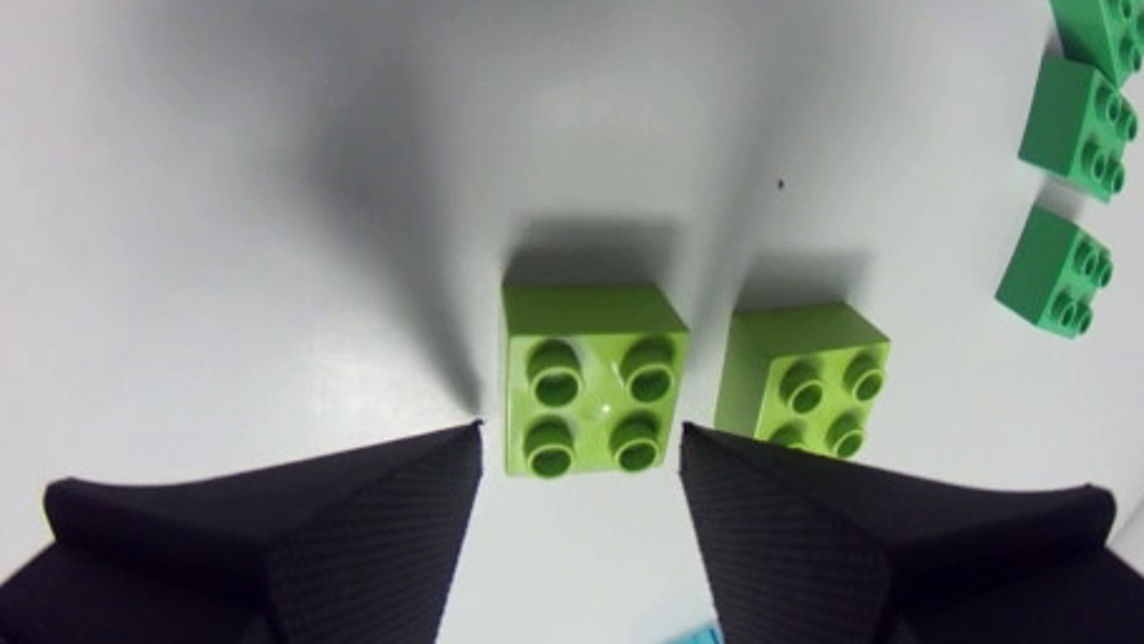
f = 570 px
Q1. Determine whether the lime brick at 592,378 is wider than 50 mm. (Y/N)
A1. N.

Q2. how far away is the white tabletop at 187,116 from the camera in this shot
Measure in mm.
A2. 80 mm.

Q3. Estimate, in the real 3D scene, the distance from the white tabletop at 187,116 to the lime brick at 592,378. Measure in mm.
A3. 86 mm.

